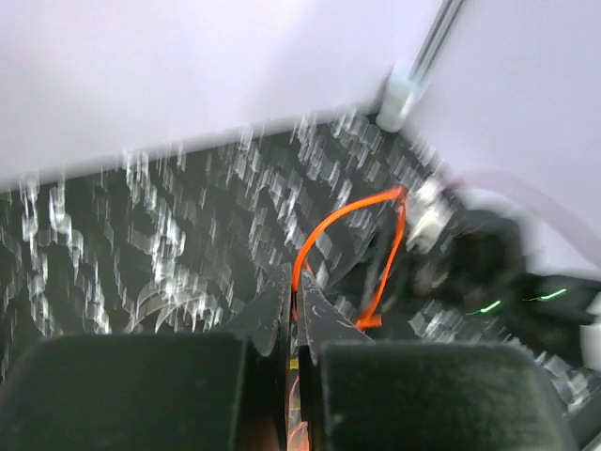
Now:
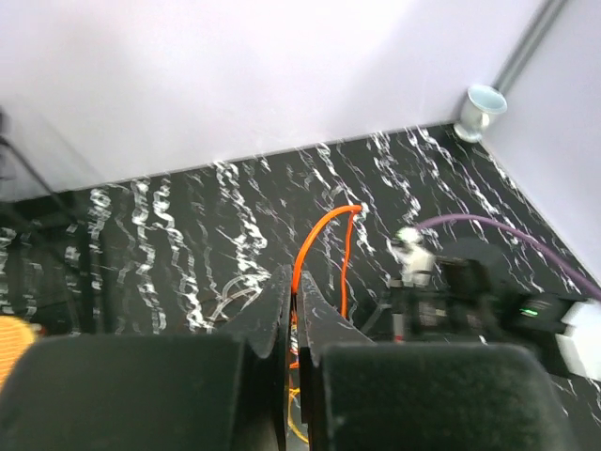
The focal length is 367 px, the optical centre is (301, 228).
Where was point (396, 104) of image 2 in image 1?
[315, 97]
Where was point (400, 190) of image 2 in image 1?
[325, 185]
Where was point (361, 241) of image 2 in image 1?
[287, 240]
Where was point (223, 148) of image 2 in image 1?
[129, 149]
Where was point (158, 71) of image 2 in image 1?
[31, 60]
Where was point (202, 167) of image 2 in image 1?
[105, 170]
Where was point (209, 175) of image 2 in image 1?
[116, 180]
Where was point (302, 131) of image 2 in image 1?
[218, 127]
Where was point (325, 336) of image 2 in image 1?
on the gripper
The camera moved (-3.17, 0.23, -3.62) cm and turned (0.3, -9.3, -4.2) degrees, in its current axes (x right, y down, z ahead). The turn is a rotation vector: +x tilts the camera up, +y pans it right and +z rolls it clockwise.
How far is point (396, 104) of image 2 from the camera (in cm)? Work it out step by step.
Same point in image 1: (315, 97)
Lens distortion: small
With the camera's turn undone = (315, 97) rotated by (-0.3, 9.3, 4.2) degrees = (385, 100)
Disparity in x = 385 − 396 = -11 px
Pixels from centre = 385 − 301 = 84 px
Depth = (focal length × move right − pixels from centre × move ahead) / disparity = (367 × (-3.17) − 84 × (-3.62)) / (-11) = (-1163.39 − (-304.08)) / (-11) = -859.31 / (-11) = 78.1 cm
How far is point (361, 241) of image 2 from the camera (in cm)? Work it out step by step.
Same point in image 1: (287, 240)
Lens distortion: small
With the camera's turn undone = (287, 240) rotated by (-0.3, 9.3, 4.2) degrees = (346, 243)
Disparity in x = 346 − 361 = -15 px
Pixels from centre = 346 − 301 = 45 px
Depth = (focal length × move right − pixels from centre × move ahead) / disparity = (367 × (-3.17) − 45 × (-3.62)) / (-15) = (-1163.39 − (-162.9)) / (-15) = -1000.49 / (-15) = 66.7 cm
